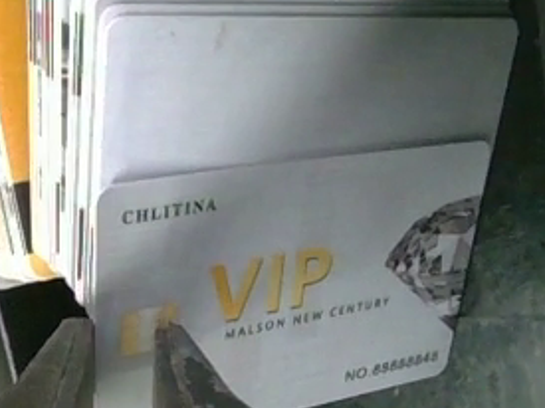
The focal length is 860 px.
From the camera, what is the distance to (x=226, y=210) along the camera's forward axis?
0.141m

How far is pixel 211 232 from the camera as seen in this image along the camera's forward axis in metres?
0.141

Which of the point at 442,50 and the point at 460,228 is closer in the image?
the point at 442,50

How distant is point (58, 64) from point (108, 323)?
0.042 meters

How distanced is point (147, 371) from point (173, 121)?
0.044m

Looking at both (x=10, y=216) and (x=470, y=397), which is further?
(x=470, y=397)

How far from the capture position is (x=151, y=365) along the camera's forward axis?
144 millimetres

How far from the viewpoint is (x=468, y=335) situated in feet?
0.631

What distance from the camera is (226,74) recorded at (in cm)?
13.1

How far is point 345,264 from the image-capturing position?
16.2cm

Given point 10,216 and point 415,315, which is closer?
point 10,216

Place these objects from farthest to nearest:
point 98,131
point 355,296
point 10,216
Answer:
point 355,296 > point 10,216 > point 98,131

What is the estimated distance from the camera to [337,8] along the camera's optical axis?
5.50 inches

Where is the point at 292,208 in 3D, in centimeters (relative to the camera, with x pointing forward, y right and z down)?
(14.9, 0.3, 0.1)

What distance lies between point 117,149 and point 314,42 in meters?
0.036

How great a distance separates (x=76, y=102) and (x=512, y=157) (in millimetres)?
93

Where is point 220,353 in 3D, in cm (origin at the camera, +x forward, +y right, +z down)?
(15.1, -0.9, 2.6)

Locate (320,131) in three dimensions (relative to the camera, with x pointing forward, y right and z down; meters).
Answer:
(0.147, 0.007, -0.012)

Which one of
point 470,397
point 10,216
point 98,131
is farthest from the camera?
point 470,397

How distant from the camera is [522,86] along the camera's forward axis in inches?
6.87

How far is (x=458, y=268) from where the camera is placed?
0.595ft

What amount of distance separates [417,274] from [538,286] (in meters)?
0.026
